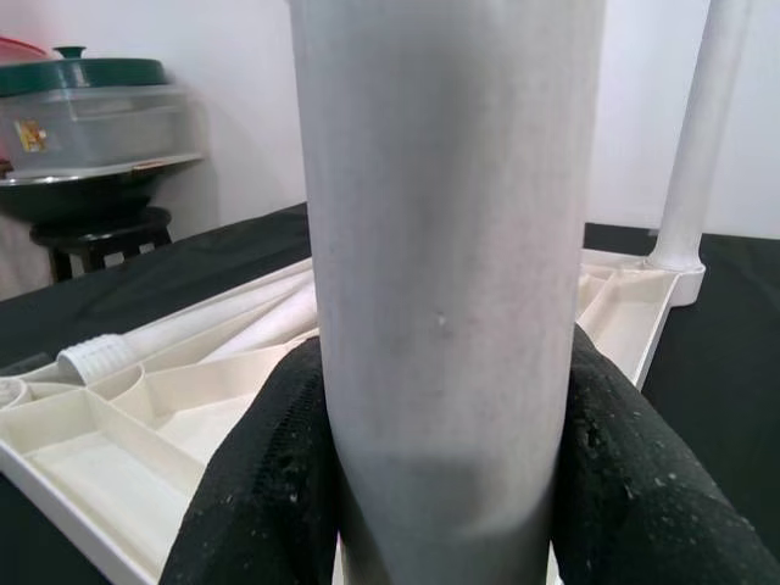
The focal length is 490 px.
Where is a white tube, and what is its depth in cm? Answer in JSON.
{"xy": [447, 110], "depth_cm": 5.2}
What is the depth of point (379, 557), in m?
0.067
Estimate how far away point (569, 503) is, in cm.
6.4
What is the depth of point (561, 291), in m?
0.058
